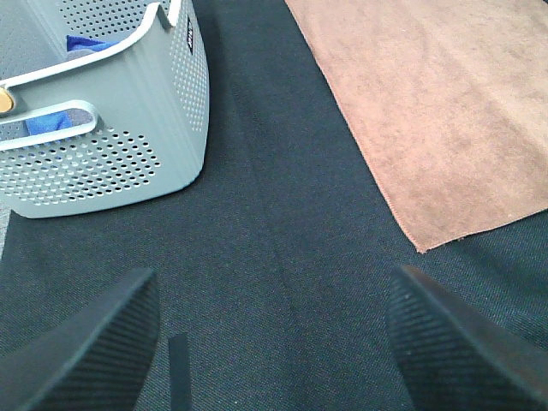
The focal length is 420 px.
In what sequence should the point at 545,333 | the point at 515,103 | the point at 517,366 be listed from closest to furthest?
the point at 517,366
the point at 545,333
the point at 515,103

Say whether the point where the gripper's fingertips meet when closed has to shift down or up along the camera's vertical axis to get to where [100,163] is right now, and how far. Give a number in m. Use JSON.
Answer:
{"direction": "up", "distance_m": 0.054}

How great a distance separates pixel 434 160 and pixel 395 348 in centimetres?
35.5

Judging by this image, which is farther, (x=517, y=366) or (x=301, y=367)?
(x=301, y=367)

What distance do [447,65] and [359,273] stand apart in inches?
12.07

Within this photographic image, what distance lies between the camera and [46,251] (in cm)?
44.2

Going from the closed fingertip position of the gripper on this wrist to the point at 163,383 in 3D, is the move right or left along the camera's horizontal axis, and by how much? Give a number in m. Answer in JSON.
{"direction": "left", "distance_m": 0.086}

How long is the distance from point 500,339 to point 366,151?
38.7 centimetres

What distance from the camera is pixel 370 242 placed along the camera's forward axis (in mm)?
388

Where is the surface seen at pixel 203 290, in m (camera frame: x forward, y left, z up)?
(0.384, 0.063, -0.094)

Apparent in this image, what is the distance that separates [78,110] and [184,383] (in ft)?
0.790

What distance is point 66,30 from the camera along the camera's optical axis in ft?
1.944

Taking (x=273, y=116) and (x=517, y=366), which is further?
(x=273, y=116)

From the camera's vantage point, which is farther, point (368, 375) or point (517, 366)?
point (368, 375)

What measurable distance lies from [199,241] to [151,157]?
0.308ft

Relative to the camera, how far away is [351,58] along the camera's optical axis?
0.565 metres

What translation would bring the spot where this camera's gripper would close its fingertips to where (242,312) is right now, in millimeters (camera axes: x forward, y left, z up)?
(244, 25, -76)

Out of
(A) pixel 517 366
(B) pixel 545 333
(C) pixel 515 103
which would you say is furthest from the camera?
(C) pixel 515 103

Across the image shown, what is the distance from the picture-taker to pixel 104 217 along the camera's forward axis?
1.505 feet

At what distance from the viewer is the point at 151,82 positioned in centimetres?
35.2

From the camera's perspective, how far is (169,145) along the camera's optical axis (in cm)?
40.6

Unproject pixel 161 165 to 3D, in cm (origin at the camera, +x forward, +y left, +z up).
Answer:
(41.9, 11.0, 2.1)

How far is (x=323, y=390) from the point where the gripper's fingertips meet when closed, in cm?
23.3

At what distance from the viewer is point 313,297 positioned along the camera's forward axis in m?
0.363

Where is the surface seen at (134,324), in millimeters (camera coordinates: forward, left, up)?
(100, 33, -32)

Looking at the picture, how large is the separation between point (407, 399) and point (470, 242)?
0.146 meters

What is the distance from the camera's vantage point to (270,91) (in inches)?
21.58
